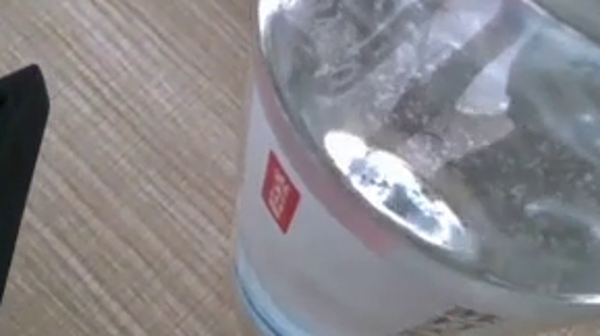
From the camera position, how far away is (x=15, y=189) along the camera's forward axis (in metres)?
0.11

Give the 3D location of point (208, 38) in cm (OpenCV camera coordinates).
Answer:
(-3.6, -5.1, 26.0)

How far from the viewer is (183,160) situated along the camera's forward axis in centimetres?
24.4

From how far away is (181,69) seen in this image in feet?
0.83

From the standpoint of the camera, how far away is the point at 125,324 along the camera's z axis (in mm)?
224

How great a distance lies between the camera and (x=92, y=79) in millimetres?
248

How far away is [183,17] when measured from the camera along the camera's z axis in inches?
10.28

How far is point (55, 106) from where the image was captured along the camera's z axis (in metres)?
0.24

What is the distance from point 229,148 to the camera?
0.25m

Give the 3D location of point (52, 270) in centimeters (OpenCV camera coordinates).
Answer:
(-8.3, 3.5, 22.6)

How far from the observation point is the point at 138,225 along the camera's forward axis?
0.23 m
